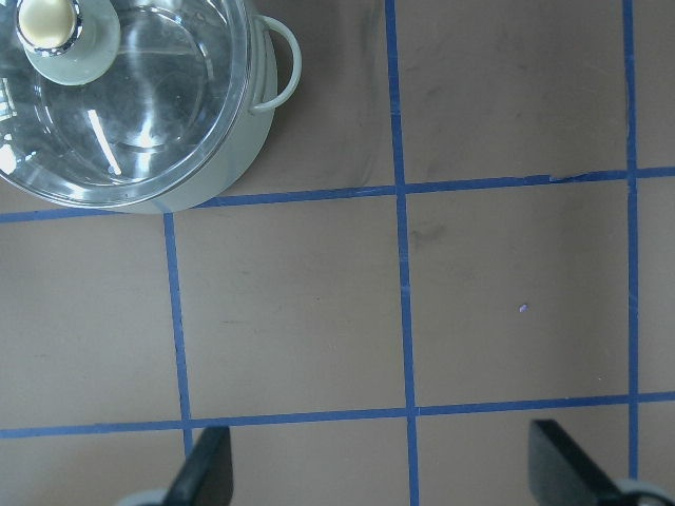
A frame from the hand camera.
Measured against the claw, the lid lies left.
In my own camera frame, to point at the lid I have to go up.
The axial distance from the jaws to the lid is 28.4cm.
